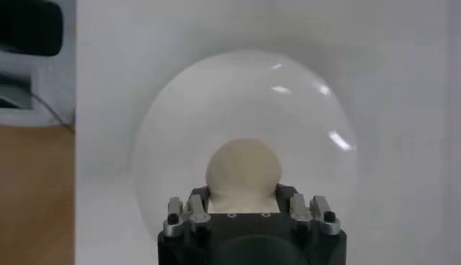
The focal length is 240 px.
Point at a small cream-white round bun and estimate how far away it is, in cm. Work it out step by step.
Location: (243, 169)
Endpoints: (206, 176), (280, 176)
Apparent size = 280 - 206 = 74 px
Real size ≈ 7.2 cm
Distance = focal length * real size / apparent size = 240 * 7.2 / 74 = 23.4 cm
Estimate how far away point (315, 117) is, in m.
0.35
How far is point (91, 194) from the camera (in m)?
0.30
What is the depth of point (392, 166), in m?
0.40
